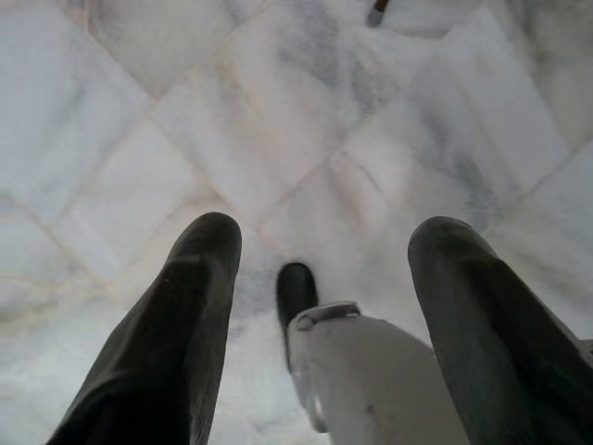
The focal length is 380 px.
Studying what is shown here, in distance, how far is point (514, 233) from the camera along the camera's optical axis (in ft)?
2.154

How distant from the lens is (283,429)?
640 millimetres

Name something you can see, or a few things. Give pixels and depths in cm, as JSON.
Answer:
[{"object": "marble floor", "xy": [186, 139], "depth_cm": 63.5}]

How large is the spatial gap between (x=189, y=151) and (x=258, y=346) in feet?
1.134

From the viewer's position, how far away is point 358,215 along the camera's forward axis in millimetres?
644

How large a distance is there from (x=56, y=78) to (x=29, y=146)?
12.3 centimetres

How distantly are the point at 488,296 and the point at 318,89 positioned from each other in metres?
0.622

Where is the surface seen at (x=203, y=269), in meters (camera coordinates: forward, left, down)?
(0.073, 0.018, 0.009)

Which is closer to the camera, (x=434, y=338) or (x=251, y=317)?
(x=434, y=338)

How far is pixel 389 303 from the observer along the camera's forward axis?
0.645 m

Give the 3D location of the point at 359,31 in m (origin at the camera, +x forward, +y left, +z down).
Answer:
(0.646, -0.102, -0.326)

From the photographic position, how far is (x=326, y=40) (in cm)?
64.4

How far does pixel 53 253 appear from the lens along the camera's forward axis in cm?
63.0

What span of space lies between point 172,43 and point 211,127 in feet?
0.516

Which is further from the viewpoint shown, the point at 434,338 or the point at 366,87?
the point at 366,87

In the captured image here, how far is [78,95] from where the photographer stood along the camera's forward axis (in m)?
0.631

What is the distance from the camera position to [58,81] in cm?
63.1

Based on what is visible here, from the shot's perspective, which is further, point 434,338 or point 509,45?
point 509,45
